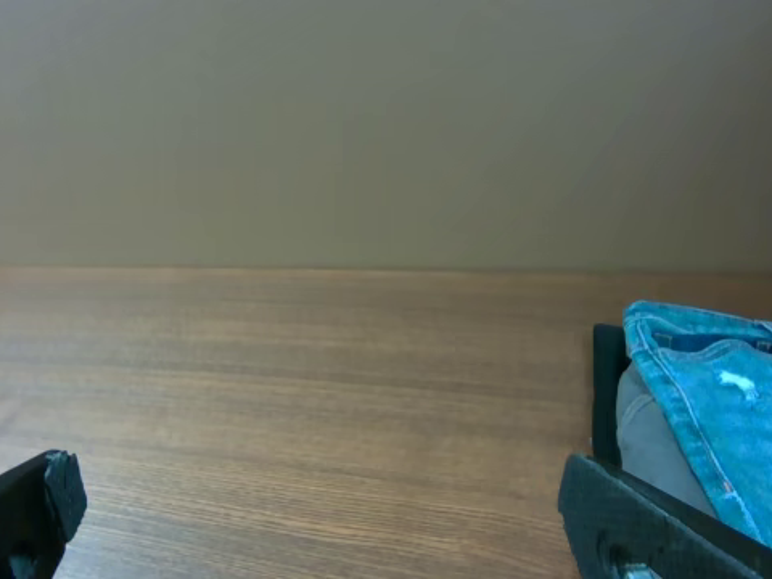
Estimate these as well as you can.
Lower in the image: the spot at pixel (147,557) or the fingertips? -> In the image, the spot at pixel (147,557) appears lower than the fingertips.
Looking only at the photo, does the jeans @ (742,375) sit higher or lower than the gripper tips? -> The jeans @ (742,375) is higher in the photo.
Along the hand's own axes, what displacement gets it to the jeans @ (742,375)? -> The TCP reaches the jeans @ (742,375) after a tool-frame translation of 27 cm right, 12 cm down and 21 cm forward.
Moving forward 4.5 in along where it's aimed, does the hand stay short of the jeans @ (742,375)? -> yes
